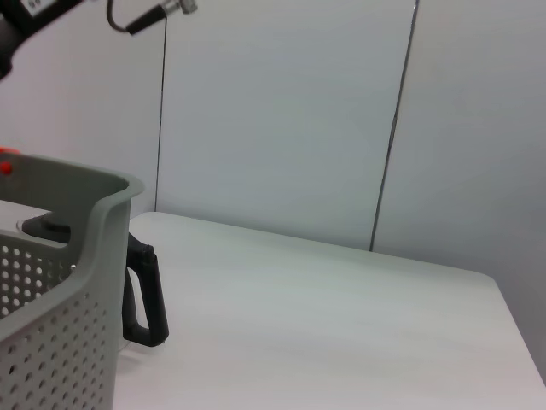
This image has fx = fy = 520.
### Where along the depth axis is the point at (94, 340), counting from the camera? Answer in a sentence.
The distance from the camera to the point at (94, 340) is 309 mm.

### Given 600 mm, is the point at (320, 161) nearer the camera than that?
No

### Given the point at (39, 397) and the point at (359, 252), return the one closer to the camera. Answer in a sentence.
For the point at (39, 397) versus the point at (359, 252), closer to the camera is the point at (39, 397).

